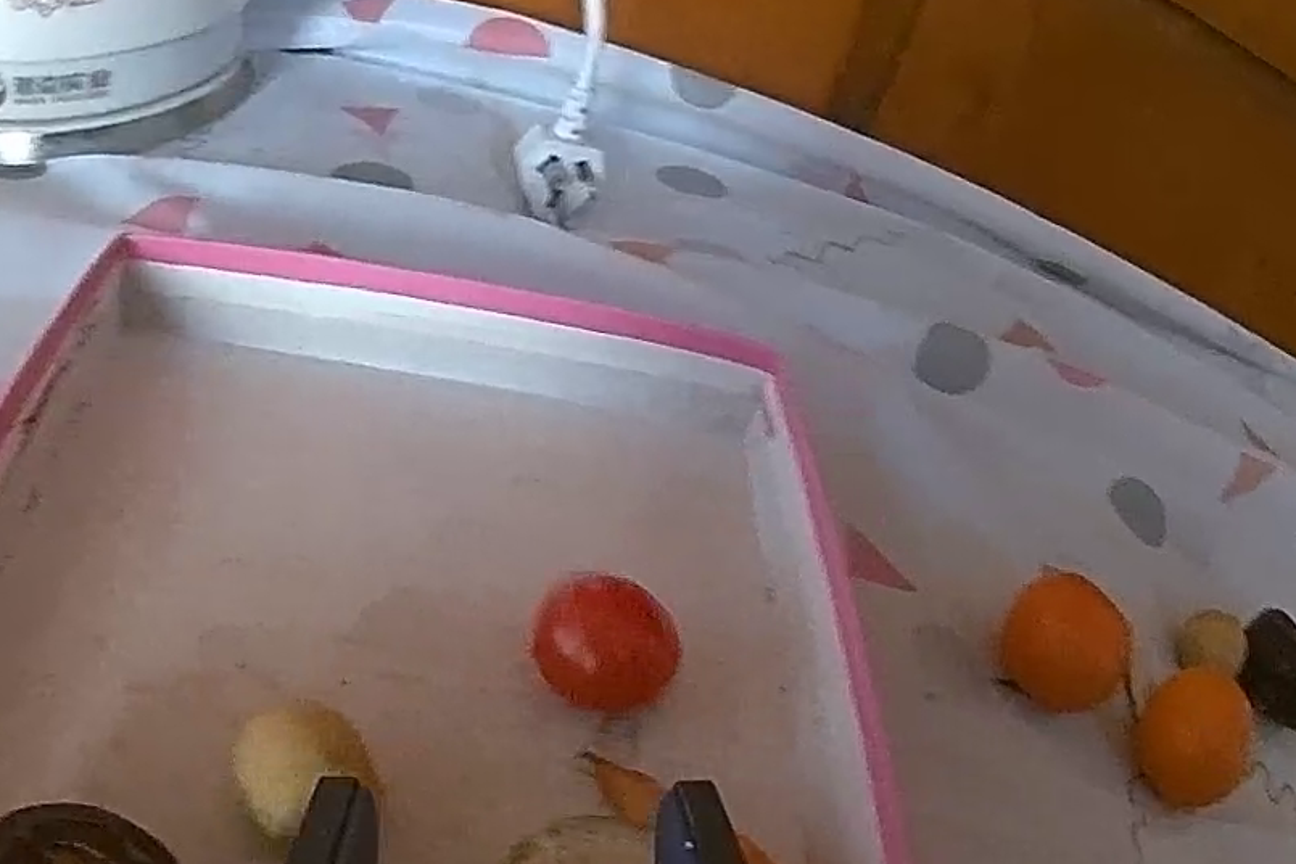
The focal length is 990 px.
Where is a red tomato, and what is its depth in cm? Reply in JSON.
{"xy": [604, 642], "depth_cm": 19.3}
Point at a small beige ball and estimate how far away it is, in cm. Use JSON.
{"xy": [1213, 642], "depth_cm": 26.7}
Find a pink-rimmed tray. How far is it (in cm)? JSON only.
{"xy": [799, 486], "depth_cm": 23.6}
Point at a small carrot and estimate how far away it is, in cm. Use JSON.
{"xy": [628, 792], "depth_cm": 19.1}
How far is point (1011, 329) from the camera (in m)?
0.392
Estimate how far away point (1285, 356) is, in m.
0.441
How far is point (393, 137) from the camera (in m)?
0.368
